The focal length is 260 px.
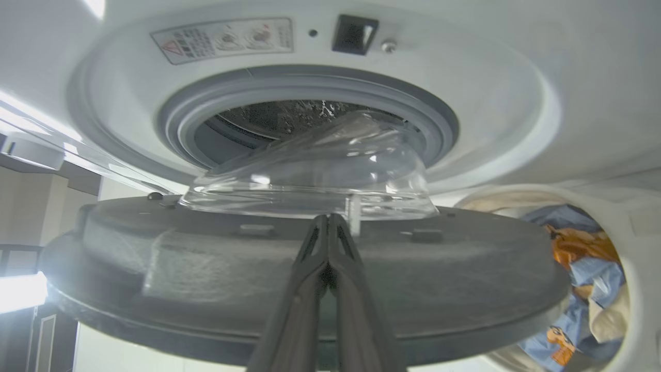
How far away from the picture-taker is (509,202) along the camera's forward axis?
31.1 cm
